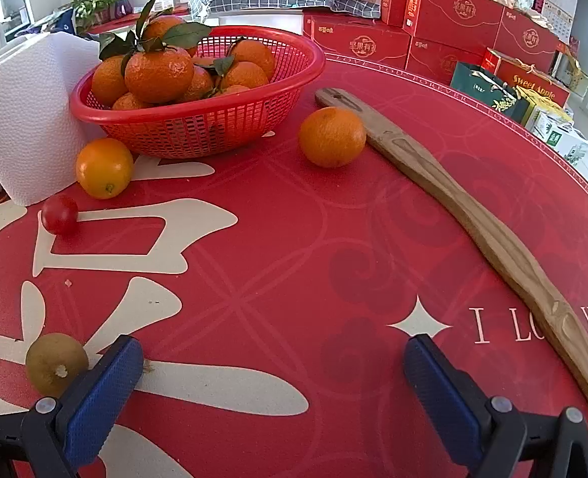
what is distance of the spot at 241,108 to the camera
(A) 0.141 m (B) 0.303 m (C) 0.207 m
(A)
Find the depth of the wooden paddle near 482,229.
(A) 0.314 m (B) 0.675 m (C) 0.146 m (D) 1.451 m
(C)
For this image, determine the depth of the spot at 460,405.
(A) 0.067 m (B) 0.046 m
(A)
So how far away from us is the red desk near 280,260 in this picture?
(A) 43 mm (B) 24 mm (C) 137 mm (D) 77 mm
(C)
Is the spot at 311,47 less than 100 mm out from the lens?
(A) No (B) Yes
(A)
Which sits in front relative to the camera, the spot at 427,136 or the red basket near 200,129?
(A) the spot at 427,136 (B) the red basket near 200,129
(B)
